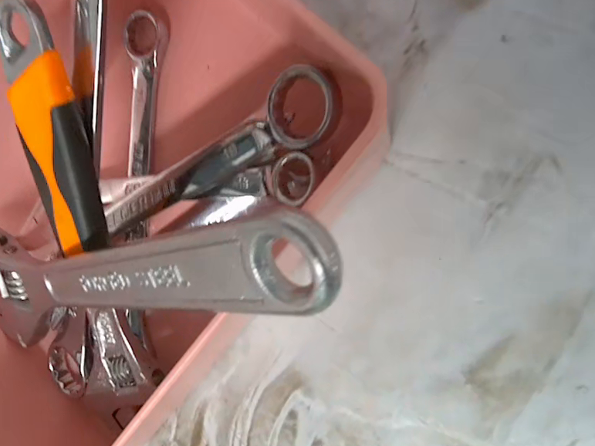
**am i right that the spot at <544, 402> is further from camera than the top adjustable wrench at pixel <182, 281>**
yep

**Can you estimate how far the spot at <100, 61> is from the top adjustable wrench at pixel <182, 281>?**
about 0.092 meters

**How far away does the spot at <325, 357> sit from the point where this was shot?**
about 0.238 meters

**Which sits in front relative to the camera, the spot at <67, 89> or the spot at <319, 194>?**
the spot at <319, 194>

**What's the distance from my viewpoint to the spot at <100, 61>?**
about 0.195 meters

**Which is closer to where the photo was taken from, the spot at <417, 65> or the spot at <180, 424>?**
the spot at <417, 65>

